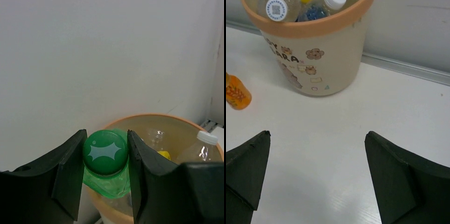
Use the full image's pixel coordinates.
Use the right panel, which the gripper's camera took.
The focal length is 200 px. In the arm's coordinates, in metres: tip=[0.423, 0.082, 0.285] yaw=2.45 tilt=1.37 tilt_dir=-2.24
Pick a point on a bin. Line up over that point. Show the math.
Bin: at (317, 55)
Going straight down, the gripper lands at: (336, 187)
Offset right in the picture ≈ -0.016 m
Offset up in the picture ≈ 0.206 m
Picture right, in the arm's axes = (cos(yaw), sin(yaw)) = (cos(2.45), sin(2.45)) = (-0.770, 0.638)
Picture up, in the arm's axes = (-sin(yaw), cos(yaw)) = (-0.638, -0.770)
Move = offset right · picture right + offset up · picture up = -0.016 · (-0.770, 0.638) + 0.206 · (-0.638, -0.770) = (-0.119, -0.169) m
Target = tip + move = (0.423, 0.082) + (-0.119, -0.169) = (0.304, -0.087) m
Distance to move = √((-0.119)² + (-0.169)²) = 0.207 m
Lined up to begin with (within 0.02 m)? 0.207 ≥ 0.02, so no
